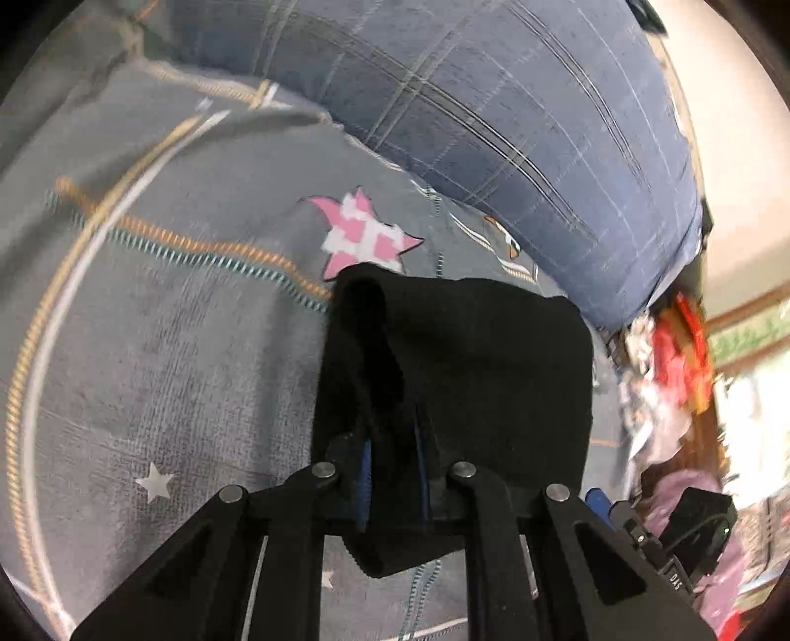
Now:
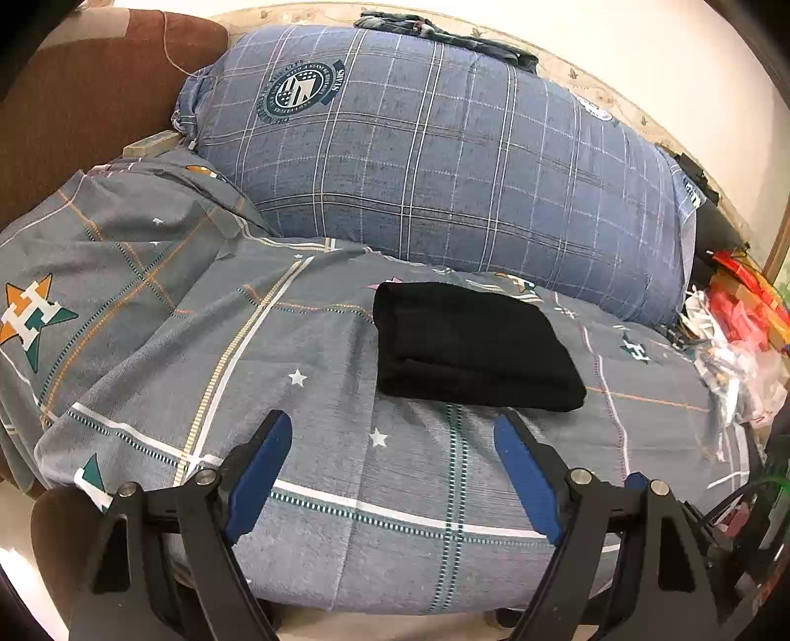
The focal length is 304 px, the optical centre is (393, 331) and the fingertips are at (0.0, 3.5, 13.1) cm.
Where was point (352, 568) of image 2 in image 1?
out of view
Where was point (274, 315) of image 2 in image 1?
[109, 259]
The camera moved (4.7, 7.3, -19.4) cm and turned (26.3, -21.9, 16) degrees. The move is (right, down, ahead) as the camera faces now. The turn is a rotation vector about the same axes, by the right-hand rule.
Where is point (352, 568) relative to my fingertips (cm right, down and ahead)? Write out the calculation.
Same point in image 1: out of view, so can't triangulate
Depth by eye: about 16.9 cm
Right of the camera: about -3.0 cm
Down from the camera: about 17.2 cm
Offset = (right, down, depth) - fingertips = (-3.0, 17.2, 16.9) - (0.0, 3.5, 13.1) = (-3.0, 13.7, 3.8) cm
Between the fingers? no
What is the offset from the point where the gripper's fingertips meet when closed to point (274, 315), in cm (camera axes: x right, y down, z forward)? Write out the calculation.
Same point in image 1: (109, 259)
Lens distortion: large, but it has little effect on this depth
Without the rotation = (109, 259) rotated by (-26.3, 21.9, -16) degrees = (278, 454)
Disparity in y = 454 - 315 = 139 px
Pixels from centre = 454 - 331 = 123 px
Depth = (focal length * move down - pixels from centre * move ahead) / disparity = (304 * 7.3 - 123 * (-19.4)) / 139 = (2219.2 - (-2386.2)) / 139 = 4605.4 / 139 = 33.1 cm
Right of the camera: about -13.8 cm
Down from the camera: about -1.8 cm
Offset = (right, down, depth) - fingertips = (-13.8, -1.8, 33.1) - (0.0, 3.5, 13.1) = (-13.8, -5.3, 20.0) cm
Between the fingers? no
